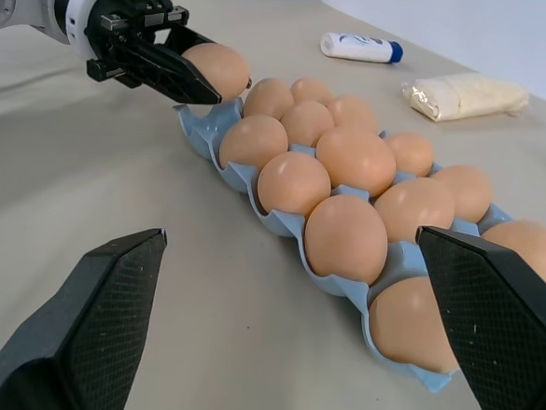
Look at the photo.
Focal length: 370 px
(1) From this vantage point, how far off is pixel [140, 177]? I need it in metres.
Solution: 0.246 metres
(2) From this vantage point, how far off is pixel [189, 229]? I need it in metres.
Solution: 0.219 metres
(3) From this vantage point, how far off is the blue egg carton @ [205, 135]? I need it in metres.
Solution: 0.245 metres
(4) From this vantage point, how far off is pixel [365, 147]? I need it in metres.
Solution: 0.226 metres
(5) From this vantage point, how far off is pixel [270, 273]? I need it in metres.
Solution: 0.205 metres
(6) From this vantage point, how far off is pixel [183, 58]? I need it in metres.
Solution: 0.240 metres
